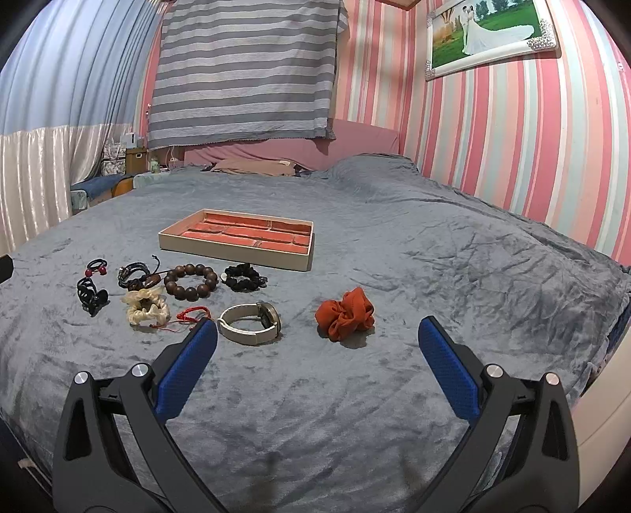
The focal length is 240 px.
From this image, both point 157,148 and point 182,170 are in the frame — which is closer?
point 182,170

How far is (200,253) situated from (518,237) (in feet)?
2.45

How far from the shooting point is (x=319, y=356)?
0.898 feet

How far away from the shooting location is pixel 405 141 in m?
2.03

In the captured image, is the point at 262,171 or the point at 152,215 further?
the point at 262,171

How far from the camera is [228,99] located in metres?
1.75

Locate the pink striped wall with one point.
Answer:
(532, 137)

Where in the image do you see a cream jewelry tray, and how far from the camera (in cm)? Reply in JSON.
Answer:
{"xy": [237, 247], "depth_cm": 45.2}

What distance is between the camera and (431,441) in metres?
0.16

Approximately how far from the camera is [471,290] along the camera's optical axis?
40.7 cm

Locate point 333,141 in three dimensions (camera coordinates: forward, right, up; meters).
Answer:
(2.038, 0.169, 0.987)

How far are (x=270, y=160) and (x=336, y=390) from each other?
2.04 m

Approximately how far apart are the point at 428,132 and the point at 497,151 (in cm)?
79.2

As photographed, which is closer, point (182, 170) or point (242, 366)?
point (242, 366)

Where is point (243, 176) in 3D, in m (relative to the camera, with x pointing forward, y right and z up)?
(1.574, -0.488, 0.510)

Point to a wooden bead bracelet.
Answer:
(191, 281)

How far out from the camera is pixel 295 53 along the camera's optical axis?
64.06 inches

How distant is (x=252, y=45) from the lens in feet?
5.11

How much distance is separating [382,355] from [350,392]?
0.07 metres

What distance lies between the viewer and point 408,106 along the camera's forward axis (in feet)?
6.30
